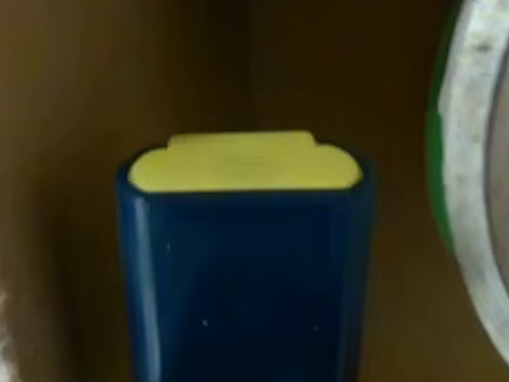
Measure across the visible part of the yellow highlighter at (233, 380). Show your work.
Physical size ≈ 2.4 cm
Edge pixels: (135, 380), (353, 380)
Apparent size = 353 - 135 = 218 px
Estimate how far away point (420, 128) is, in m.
0.153
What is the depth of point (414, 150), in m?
0.155
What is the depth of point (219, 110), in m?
0.159
